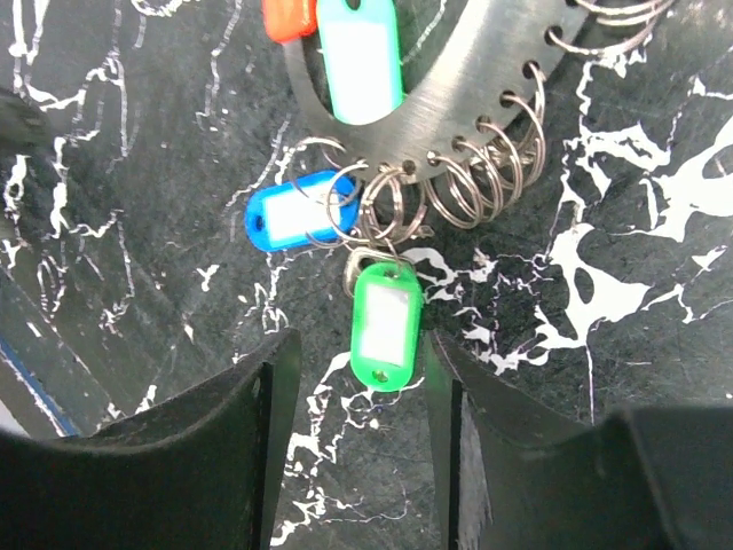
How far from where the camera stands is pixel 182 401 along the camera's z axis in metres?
0.09

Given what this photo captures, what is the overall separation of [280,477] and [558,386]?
3.26 inches

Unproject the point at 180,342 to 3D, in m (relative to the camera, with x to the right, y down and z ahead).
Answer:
(-0.087, 0.031, 0.235)

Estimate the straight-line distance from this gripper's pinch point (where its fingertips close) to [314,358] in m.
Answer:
0.05

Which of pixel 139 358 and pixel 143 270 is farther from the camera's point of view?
pixel 139 358

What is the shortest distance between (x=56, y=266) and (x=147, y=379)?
0.08 metres

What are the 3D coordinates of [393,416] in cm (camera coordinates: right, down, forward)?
(1.0, 5.2, 18.0)

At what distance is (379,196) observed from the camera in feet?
0.50

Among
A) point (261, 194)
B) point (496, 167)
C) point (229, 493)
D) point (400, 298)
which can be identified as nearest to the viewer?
point (229, 493)

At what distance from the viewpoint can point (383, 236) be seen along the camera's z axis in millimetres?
153

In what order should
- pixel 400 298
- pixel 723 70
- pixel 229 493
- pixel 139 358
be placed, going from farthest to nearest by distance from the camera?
1. pixel 139 358
2. pixel 400 298
3. pixel 723 70
4. pixel 229 493

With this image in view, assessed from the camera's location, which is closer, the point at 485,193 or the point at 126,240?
the point at 485,193

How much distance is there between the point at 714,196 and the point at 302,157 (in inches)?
4.61

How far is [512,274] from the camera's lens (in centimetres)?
14.0

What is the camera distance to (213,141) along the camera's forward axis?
0.18 meters

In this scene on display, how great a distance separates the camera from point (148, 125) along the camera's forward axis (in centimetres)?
20.0

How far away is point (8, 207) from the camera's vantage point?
0.28m

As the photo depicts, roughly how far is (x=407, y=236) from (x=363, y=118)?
0.04 m

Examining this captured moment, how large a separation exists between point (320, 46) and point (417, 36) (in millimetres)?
29

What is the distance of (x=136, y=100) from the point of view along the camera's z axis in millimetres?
199

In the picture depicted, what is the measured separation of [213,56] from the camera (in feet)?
0.56

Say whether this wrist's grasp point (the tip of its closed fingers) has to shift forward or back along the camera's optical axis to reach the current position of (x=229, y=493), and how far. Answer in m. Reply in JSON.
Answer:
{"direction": "back", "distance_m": 0.072}

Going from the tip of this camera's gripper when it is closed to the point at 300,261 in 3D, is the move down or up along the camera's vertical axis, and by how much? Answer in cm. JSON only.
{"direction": "up", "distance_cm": 2.4}

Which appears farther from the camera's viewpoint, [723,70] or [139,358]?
[139,358]

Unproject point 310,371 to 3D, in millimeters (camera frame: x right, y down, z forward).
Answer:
(-22, 38, 196)

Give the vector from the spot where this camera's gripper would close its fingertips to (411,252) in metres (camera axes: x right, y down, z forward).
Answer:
(0.016, -0.026, 0.006)
